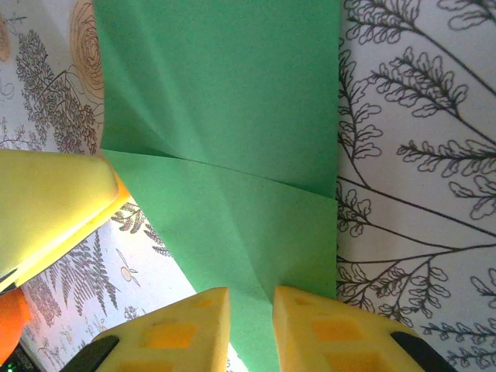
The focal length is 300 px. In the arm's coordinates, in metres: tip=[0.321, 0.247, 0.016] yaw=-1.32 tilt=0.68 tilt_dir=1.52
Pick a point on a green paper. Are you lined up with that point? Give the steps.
Green paper: pixel (250, 234)
Where the gripper would land, going straight down: (260, 295)
Gap right in the image ≈ -0.003 m
Gap up in the image ≈ 0.020 m
Image right, in the arm's axes = (cos(yaw), sin(yaw)) = (cos(-1.32), sin(-1.32)) = (0.248, -0.969)
Image up, in the arm's axes = (-sin(yaw), cos(yaw)) = (0.969, 0.248)
Move = gap right · image right + gap up · image up = -0.003 · (0.248, -0.969) + 0.020 · (0.969, 0.248) = (0.019, 0.008) m
New position = tip + move = (0.321, 0.247) + (0.019, 0.008) = (0.340, 0.255) m
Distance to move = √(0.019² + 0.008²) = 0.021 m
Lined up (within 0.02 m)? 0.021 ≥ 0.02, so no
